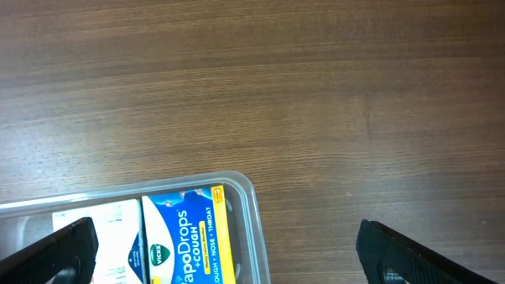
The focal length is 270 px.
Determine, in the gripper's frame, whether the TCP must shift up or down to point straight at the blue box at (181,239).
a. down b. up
a
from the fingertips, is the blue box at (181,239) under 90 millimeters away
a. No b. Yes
a
